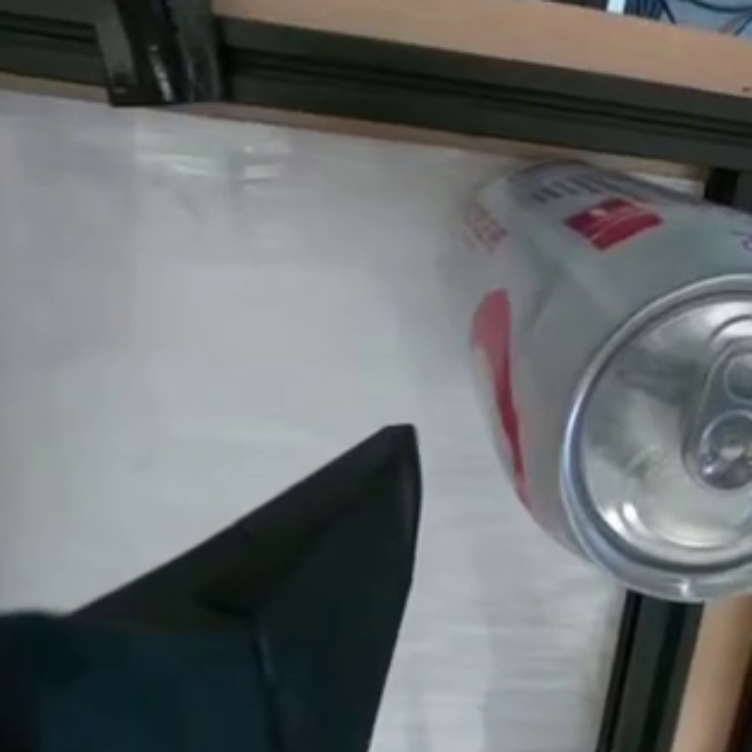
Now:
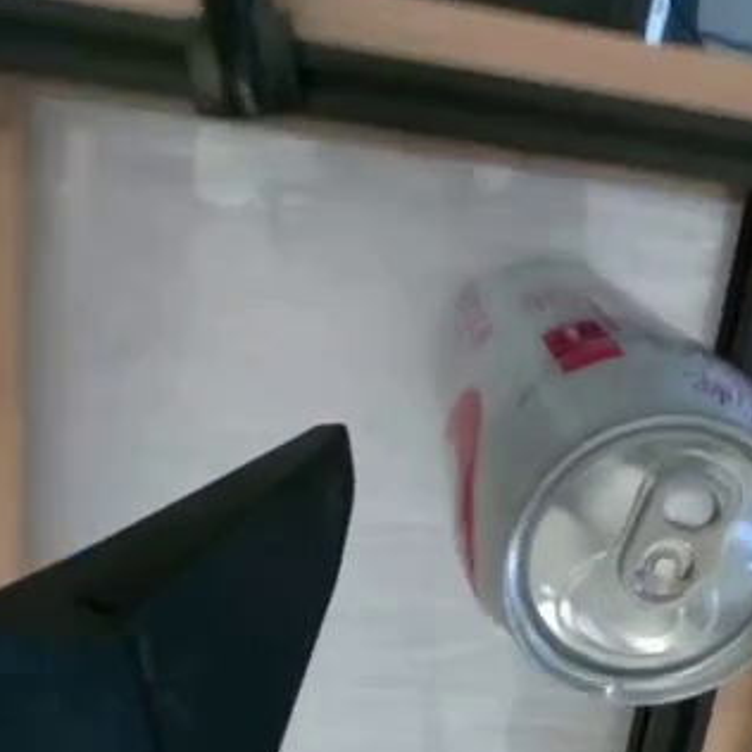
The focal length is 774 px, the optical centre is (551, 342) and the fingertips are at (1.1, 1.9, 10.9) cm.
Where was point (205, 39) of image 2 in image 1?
[114, 20]
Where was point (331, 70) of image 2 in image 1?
[257, 51]
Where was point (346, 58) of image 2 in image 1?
[274, 37]
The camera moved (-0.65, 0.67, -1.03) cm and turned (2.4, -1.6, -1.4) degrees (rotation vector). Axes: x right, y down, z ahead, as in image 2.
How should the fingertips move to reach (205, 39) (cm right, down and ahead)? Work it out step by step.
Match in image 1: (114, 20)
Lens distortion: small
Corrected for the turn = (114, 20) rotated by (-2.4, 1.6, 1.4) degrees = (156, 52)
Shift in x = 156 - 205 = -49 px
Pixels from centre = 156 - 551 = -395 px
Depth = (focal length × move right - pixels from centre × move ahead) / shift = (774 × (-0.65) - (-395) × (-1.03)) / (-49) = (-503.1 - 406.85) / (-49) = -909.95 / (-49) = 18.6 cm
Right of the camera = (x - centre x) × depth / focal length = (205 - 551) × 18.6 / 774 = -8.3 cm
Down from the camera = (y - centre y) × depth / focal length = (39 - 342) × 18.6 / 774 = -7.3 cm
From the fingertips = (right, down, depth) - fingertips = (-8.3, -7.3, 18.6) - (1.1, 1.9, 10.9) = (-9.4, -9.2, 7.7) cm
Between the fingers? no
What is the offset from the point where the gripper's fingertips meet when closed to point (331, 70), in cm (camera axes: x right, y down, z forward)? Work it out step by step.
Match in image 1: (257, 51)
Lens distortion: small
Corrected for the turn = (257, 51) rotated by (-2.4, 1.6, 1.4) degrees = (292, 84)
Shift in x = 292 - 331 = -39 px
Pixels from centre = 292 - 551 = -259 px
Depth = (focal length × move right - pixels from centre × move ahead) / shift = (774 × (-0.65) - (-259) × (-1.03)) / (-39) = (-503.1 - 266.77) / (-39) = -769.87 / (-39) = 19.7 cm
Right of the camera = (x - centre x) × depth / focal length = (331 - 551) × 19.7 / 774 = -5.6 cm
Down from the camera = (y - centre y) × depth / focal length = (70 - 342) × 19.7 / 774 = -6.9 cm
From the fingertips = (right, down, depth) - fingertips = (-5.6, -6.9, 19.7) - (1.1, 1.9, 10.9) = (-6.7, -8.8, 8.8) cm
Between the fingers? no
